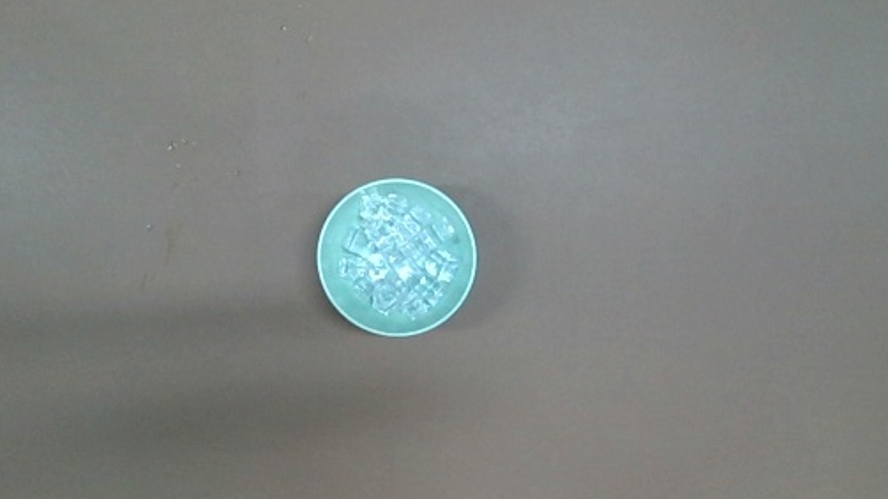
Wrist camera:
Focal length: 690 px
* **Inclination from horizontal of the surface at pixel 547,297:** 0 deg
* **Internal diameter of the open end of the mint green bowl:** 127 mm
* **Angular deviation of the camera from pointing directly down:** 5 deg
